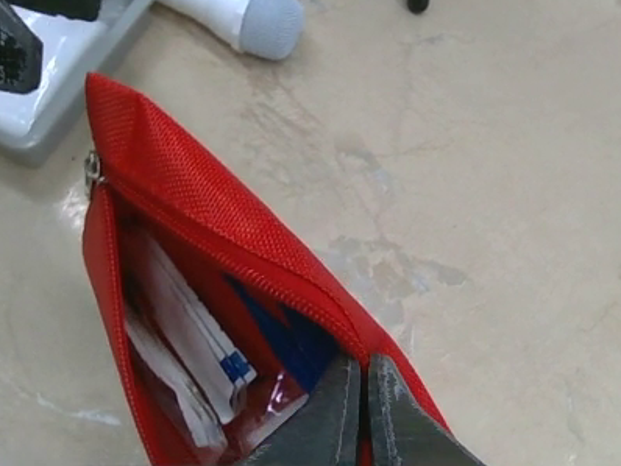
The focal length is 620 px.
**Question:** Please estimate how far pixel [144, 231] lies from the grey tray at [53, 95].
A: 22.7 cm
B: 38.2 cm
**Answer:** A: 22.7 cm

**Question:** Please estimate how far pixel [390, 195] lies from the red pouch at [222, 231].
A: 27.8 cm
B: 13.5 cm
**Answer:** A: 27.8 cm

**Question:** Please estimate how far pixel [315, 128] lies from pixel [392, 367].
A: 11.5 cm
B: 31.0 cm
C: 7.0 cm
D: 18.9 cm
**Answer:** B: 31.0 cm

**Question:** Please estimate how far pixel [610, 173] lies from pixel [397, 427].
A: 42.9 cm
B: 89.9 cm
**Answer:** A: 42.9 cm

**Question:** Is the red pouch at [222, 231] less than 6 cm from the camera?
A: No
B: Yes
**Answer:** A: No

**Question:** How far off is the grey tray at [53, 95] from whoever took this picture?
A: 36.4 cm
B: 75.4 cm
C: 156.4 cm
**Answer:** A: 36.4 cm

**Question:** Need to know if pixel [392, 367] is further from the camera than pixel [144, 231].
A: No
B: Yes
**Answer:** A: No

